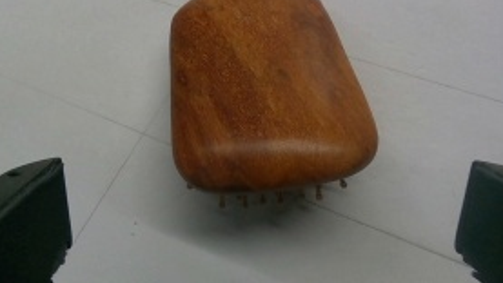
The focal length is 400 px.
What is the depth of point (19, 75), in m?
0.25
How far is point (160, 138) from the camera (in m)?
0.22
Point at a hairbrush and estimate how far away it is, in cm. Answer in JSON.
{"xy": [267, 87], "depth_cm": 16.3}
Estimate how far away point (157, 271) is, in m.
0.19
